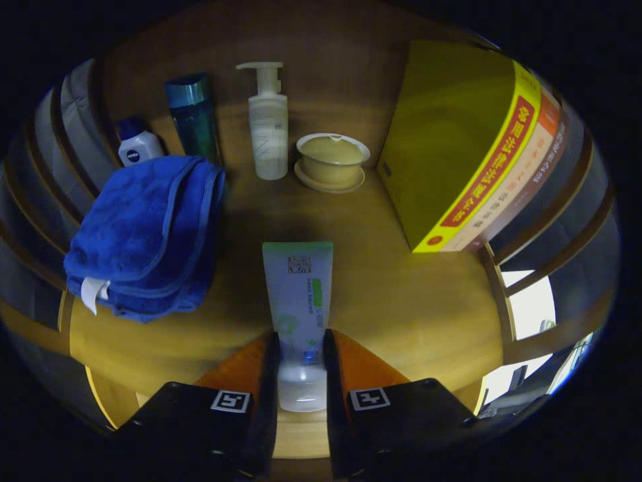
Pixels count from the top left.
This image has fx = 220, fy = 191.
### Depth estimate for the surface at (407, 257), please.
24.1 centimetres

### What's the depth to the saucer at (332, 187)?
29.7 centimetres

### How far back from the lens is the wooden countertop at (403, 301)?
21.2 centimetres

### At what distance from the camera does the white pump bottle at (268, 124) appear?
22.6 centimetres

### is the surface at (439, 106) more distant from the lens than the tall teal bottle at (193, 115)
No

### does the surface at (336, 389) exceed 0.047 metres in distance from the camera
Yes

